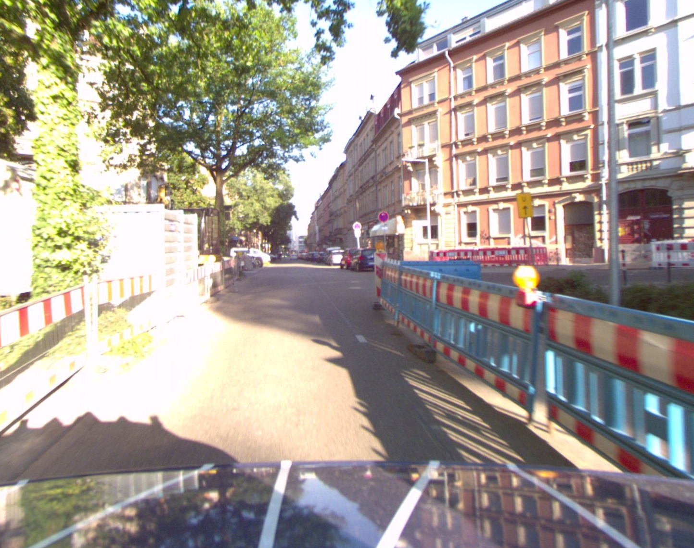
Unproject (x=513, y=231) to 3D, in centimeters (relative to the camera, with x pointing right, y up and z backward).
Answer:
(1015, 272, -2925)

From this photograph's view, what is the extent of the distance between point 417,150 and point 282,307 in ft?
86.1

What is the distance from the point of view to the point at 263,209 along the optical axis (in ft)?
188

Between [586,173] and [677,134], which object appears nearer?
[677,134]

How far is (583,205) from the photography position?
26.6m

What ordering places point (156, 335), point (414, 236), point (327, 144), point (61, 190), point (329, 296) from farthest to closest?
1. point (414, 236)
2. point (327, 144)
3. point (329, 296)
4. point (156, 335)
5. point (61, 190)

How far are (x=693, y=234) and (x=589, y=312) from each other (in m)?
18.9

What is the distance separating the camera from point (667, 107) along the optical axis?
23.3 metres

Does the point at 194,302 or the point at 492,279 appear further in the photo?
the point at 492,279

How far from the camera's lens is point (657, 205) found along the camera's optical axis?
96.7 ft

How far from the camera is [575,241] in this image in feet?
88.8

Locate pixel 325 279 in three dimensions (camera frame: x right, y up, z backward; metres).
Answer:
(-1.20, -0.22, -20.71)

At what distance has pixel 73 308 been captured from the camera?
4.39m

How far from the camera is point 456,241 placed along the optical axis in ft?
105

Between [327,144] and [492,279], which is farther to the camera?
[327,144]

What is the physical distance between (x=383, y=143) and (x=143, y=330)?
123 ft

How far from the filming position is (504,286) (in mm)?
15382

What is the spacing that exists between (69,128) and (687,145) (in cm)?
2663

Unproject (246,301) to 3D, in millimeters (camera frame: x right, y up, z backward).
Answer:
(-2954, -793, -12248)

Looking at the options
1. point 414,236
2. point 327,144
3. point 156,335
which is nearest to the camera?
point 156,335

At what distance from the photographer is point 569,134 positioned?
26491 millimetres

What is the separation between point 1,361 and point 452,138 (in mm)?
32002

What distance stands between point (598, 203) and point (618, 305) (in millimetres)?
21140
